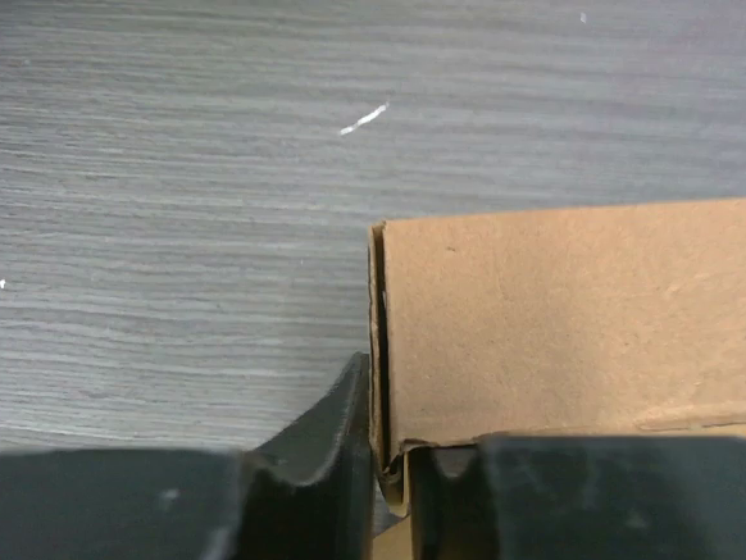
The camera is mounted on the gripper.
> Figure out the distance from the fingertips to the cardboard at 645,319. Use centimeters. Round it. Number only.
8
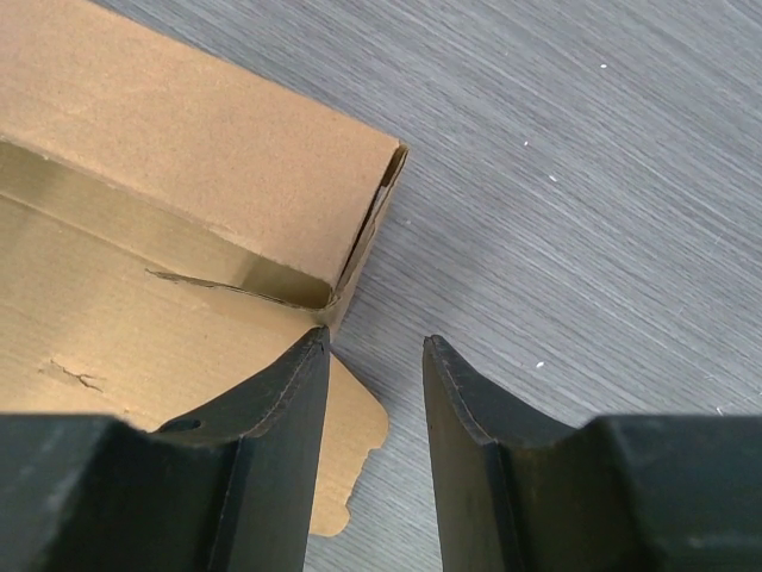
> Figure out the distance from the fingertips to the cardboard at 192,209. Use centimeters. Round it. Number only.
7
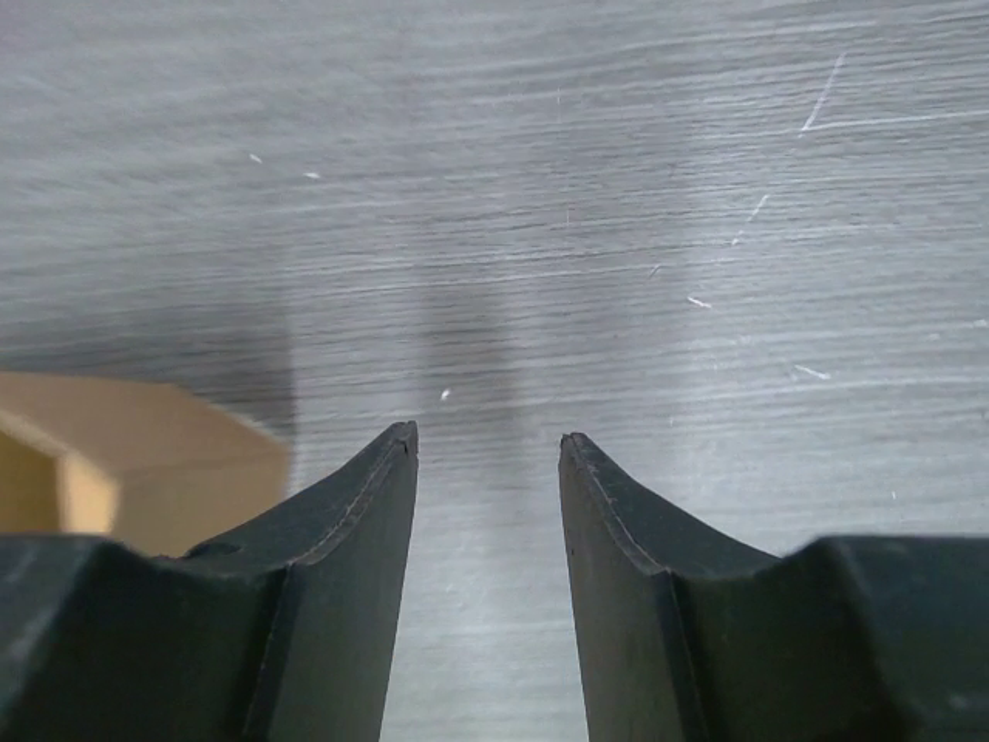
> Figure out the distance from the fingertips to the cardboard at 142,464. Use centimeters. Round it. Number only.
9
